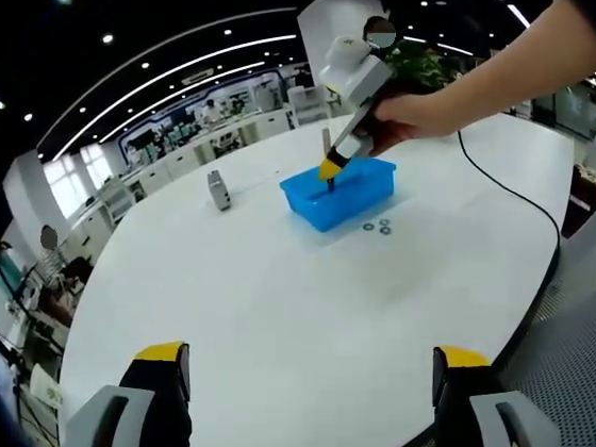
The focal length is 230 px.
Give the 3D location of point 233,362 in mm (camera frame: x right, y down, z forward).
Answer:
(-67, 137, 187)

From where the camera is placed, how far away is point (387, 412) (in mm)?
115

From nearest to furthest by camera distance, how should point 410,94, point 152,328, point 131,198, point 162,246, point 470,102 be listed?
point 470,102 → point 410,94 → point 152,328 → point 162,246 → point 131,198

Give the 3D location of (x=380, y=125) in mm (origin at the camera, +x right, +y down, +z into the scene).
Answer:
(97, -120, 239)

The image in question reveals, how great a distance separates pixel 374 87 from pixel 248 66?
5.706 metres

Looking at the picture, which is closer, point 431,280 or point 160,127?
point 431,280

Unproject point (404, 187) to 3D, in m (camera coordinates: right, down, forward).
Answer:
(0.190, -0.066, 0.366)

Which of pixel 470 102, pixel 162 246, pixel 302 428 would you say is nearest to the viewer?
pixel 302 428

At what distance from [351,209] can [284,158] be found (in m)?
0.421

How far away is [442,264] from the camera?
8.42 inches

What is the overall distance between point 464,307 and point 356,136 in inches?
8.56

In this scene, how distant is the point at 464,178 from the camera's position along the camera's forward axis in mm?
347

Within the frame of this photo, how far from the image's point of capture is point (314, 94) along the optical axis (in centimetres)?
258.4

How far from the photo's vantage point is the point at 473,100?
14.5 centimetres

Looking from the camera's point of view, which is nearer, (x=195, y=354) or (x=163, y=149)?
(x=195, y=354)

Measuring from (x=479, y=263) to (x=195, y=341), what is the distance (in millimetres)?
346

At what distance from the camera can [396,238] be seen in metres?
0.269

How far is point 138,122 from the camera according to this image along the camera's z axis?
13.638 ft

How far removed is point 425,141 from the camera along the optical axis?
0.555m

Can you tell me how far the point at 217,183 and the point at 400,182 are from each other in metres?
0.367

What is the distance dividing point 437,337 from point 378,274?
9.9 centimetres

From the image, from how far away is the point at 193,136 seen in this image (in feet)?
15.291

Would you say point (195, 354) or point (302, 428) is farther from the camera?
point (195, 354)
